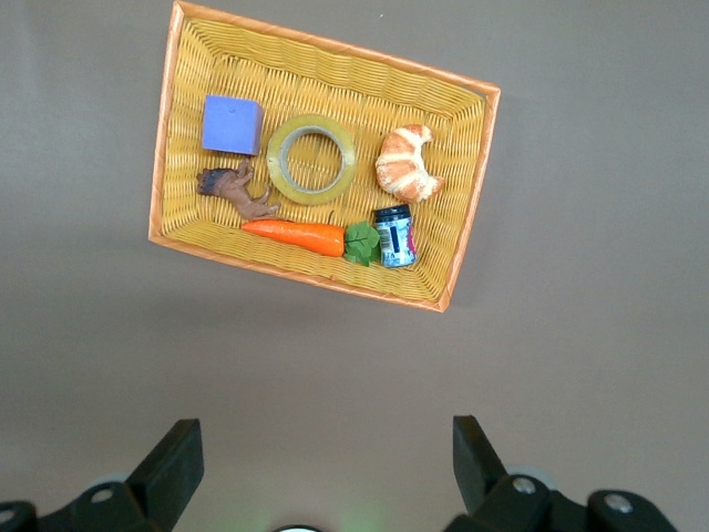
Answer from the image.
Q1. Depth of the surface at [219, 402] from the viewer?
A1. Maybe 63.6 centimeters.

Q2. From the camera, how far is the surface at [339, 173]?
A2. The surface at [339, 173] sits about 54.9 centimeters away.

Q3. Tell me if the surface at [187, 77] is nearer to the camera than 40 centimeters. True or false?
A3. false

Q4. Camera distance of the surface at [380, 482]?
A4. 66.6 centimeters from the camera.

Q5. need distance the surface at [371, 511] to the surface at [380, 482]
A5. About 5.4 centimeters.

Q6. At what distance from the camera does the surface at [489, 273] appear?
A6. I'd say 60.6 centimeters.

